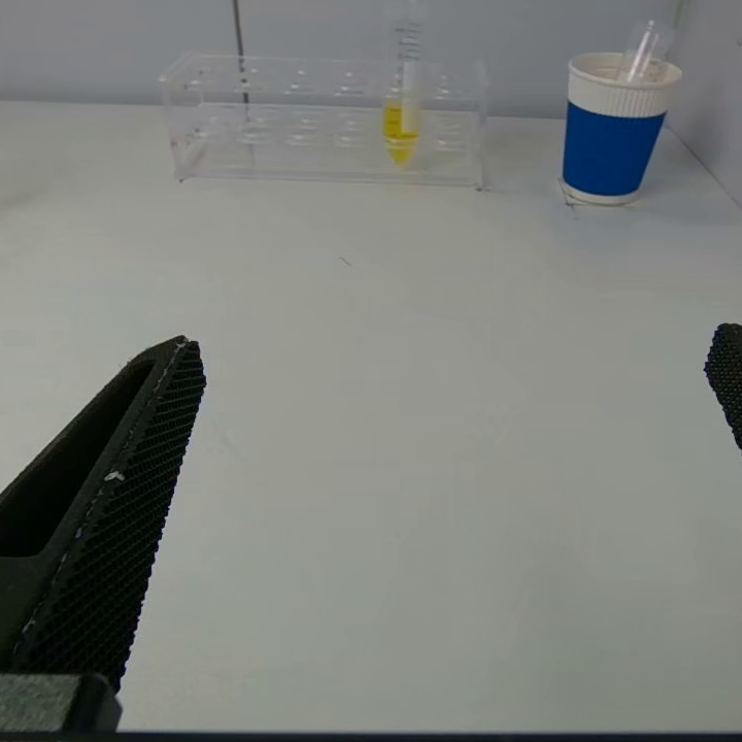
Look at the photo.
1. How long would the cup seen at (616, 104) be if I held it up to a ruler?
~11.0 centimeters
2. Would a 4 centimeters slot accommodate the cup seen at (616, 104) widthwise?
no
